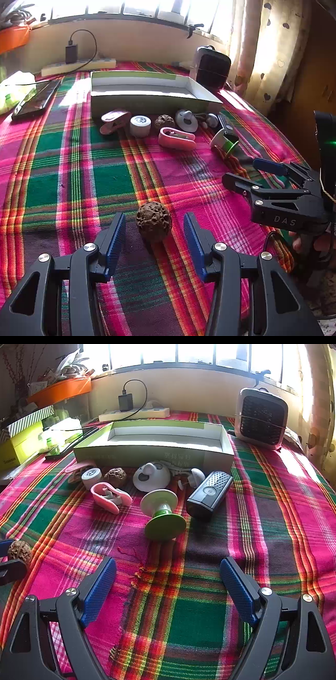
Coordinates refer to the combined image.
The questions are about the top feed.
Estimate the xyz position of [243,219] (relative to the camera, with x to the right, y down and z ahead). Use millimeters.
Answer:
(85, 56, 157)

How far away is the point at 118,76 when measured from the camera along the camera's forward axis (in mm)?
298

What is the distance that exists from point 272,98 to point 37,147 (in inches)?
45.26

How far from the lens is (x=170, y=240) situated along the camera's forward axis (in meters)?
0.124

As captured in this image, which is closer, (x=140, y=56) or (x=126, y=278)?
(x=126, y=278)

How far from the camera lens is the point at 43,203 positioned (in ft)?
0.370

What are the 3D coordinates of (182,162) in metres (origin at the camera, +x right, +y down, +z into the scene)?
(0.017, -0.007, 0.191)

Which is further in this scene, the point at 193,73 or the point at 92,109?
the point at 193,73

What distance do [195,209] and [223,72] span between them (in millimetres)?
429

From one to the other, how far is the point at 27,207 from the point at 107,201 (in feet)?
0.277

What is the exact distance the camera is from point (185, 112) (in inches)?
9.18

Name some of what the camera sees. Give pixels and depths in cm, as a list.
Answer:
- brown wrinkled walnut [153,222]: 10.9 cm
- phone [36,101]: 21.3 cm
- open shallow box [206,102]: 26.9 cm

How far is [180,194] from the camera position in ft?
0.526

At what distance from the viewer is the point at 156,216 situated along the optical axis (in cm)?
11.1

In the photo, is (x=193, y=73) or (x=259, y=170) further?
(x=193, y=73)

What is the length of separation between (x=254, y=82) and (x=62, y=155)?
3.376 ft

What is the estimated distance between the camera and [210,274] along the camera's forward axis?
0.200 ft

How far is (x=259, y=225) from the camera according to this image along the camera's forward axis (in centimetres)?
15.6
